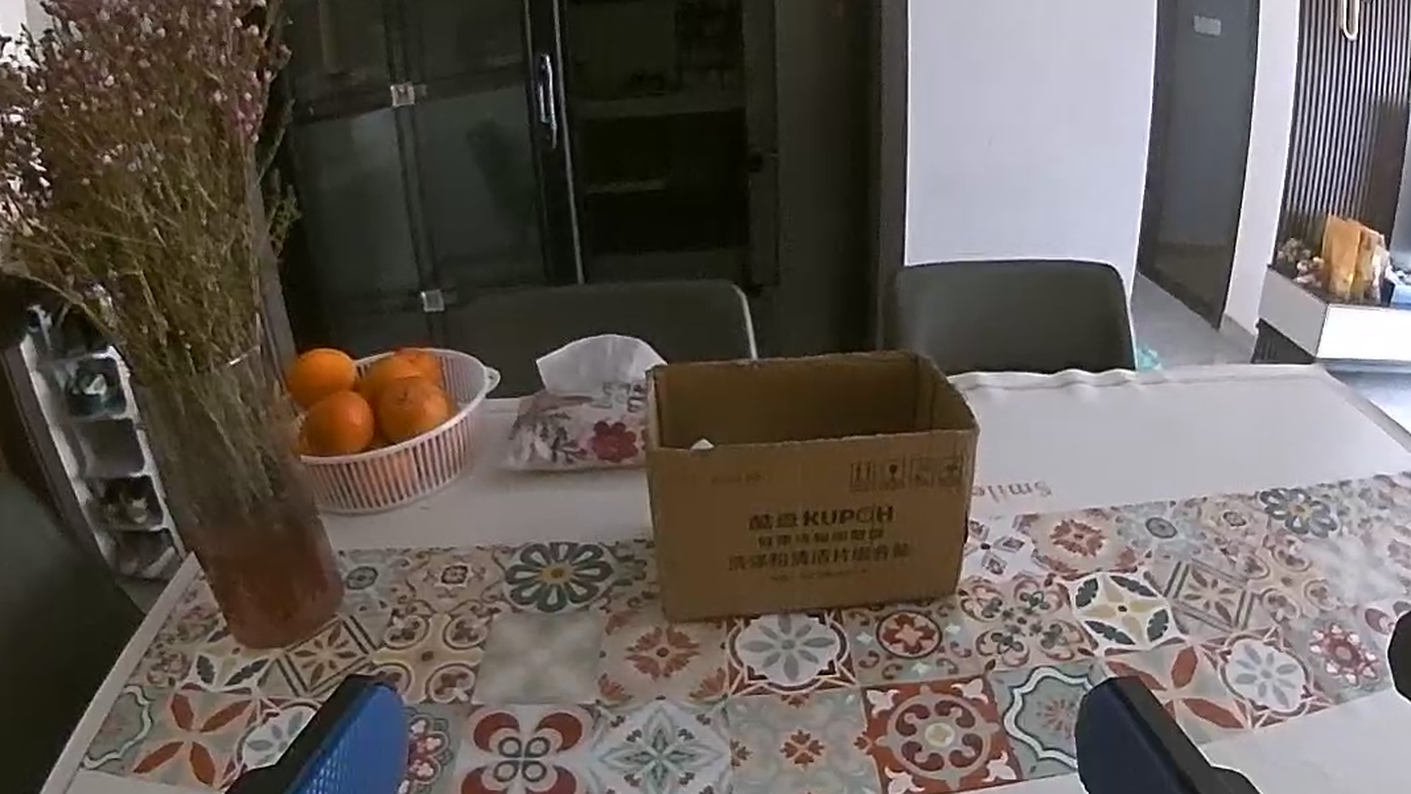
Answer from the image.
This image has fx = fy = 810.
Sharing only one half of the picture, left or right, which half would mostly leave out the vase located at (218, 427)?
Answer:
Right
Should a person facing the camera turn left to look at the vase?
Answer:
No
